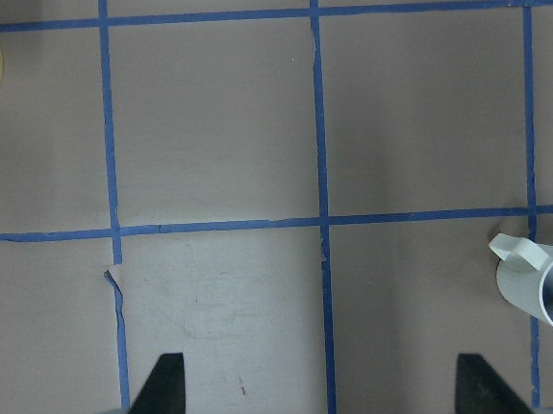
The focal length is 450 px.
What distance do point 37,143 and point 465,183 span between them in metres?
0.48

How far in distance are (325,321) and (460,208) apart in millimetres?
203

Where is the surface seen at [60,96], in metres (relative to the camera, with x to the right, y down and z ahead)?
(-0.239, -0.123, 0.502)

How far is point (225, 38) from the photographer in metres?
0.49

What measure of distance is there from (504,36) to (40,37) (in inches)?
19.99

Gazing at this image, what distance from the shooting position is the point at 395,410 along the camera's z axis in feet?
1.78

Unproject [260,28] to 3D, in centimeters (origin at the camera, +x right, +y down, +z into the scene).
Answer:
(-1.8, -19.5, 49.0)

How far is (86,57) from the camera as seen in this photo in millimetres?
496

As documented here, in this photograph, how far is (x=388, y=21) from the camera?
48.6 centimetres

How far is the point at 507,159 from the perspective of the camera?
0.50 meters

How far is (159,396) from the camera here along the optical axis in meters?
0.13

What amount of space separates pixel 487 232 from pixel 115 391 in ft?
1.57

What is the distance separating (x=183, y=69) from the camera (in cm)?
49.7

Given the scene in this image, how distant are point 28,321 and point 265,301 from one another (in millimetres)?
283

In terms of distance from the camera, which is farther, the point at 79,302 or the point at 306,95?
the point at 79,302

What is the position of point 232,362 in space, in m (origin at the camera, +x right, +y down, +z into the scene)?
(-0.053, 0.186, 0.541)

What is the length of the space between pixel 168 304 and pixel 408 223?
29.5cm

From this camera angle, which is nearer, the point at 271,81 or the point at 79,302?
the point at 271,81

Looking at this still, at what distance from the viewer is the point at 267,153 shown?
1.662ft

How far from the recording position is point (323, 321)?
1.742ft
